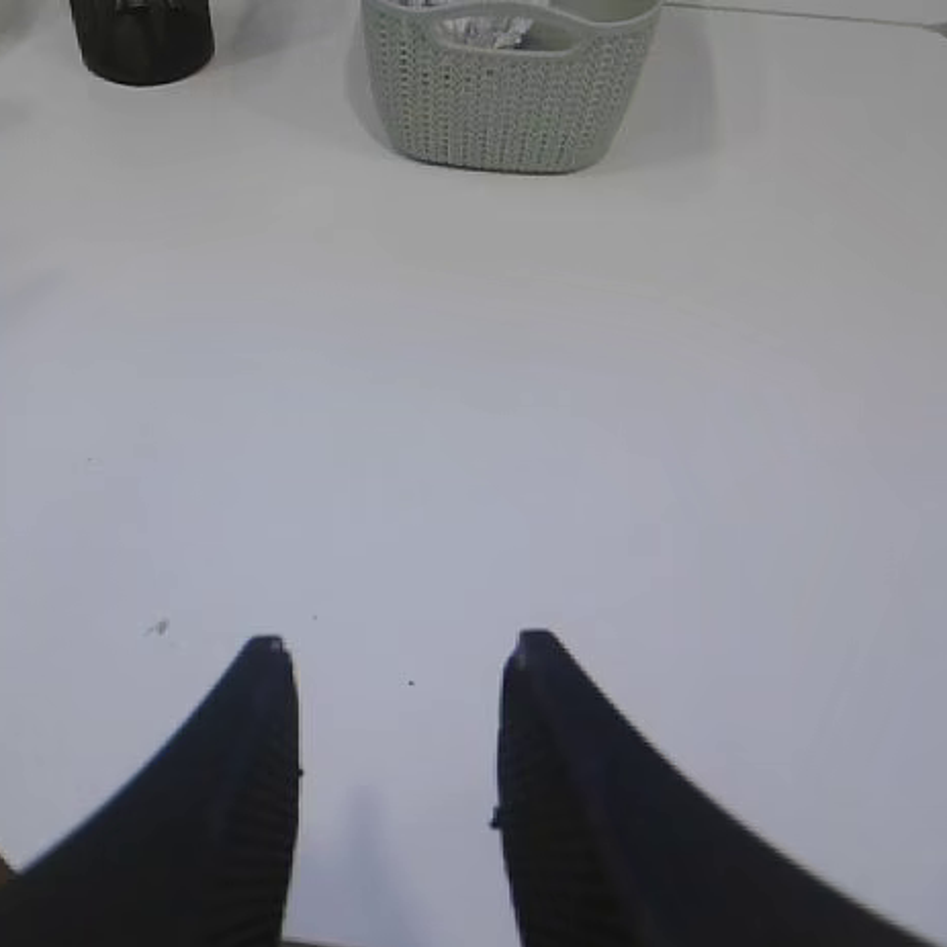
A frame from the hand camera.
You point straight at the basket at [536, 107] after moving 3 inches to the right and 1 inch up.
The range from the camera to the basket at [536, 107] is 20 inches.
